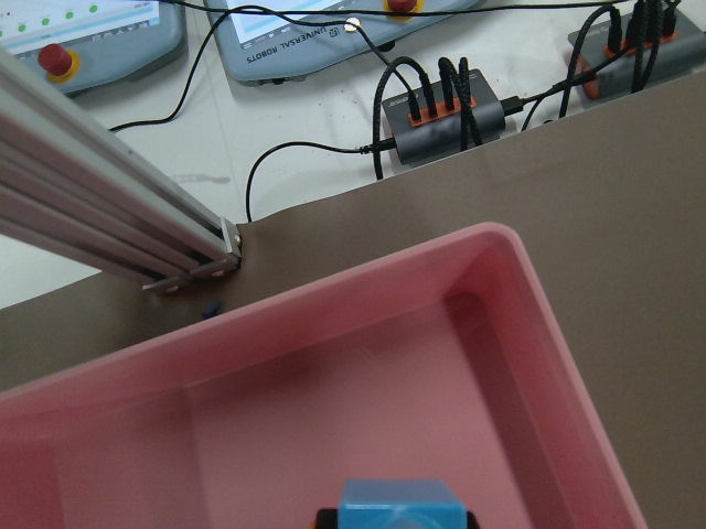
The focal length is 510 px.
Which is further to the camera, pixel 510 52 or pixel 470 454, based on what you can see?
pixel 510 52

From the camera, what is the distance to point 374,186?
0.351 metres

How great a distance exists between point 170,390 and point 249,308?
0.137 meters

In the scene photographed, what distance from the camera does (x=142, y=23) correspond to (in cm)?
51.7

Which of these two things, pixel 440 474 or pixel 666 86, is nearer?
pixel 440 474

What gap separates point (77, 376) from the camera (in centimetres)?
24.7

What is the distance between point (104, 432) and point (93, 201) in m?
0.187

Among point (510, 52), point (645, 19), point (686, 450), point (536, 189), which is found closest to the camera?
point (686, 450)

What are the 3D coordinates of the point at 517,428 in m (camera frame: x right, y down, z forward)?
(0.096, 0.097, 0.300)

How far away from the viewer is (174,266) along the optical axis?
32.1 centimetres

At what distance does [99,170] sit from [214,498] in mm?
216

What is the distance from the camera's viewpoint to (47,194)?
8.09 inches

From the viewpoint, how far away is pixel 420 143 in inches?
17.19

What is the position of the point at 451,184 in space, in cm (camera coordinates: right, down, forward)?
(6.6, -5.3, 34.3)

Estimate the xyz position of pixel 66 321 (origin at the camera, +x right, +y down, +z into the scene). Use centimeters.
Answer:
(-20.5, 4.2, 36.3)

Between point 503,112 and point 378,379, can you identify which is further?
point 503,112

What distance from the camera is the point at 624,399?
29.6 cm

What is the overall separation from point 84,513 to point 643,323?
14.54 inches

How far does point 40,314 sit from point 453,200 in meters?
0.305

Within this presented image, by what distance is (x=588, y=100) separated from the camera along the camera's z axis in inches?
17.74

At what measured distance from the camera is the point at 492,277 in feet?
0.911

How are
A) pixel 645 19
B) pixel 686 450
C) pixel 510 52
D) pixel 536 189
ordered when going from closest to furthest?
pixel 686 450 → pixel 536 189 → pixel 645 19 → pixel 510 52

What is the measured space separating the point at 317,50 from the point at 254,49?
0.063 meters
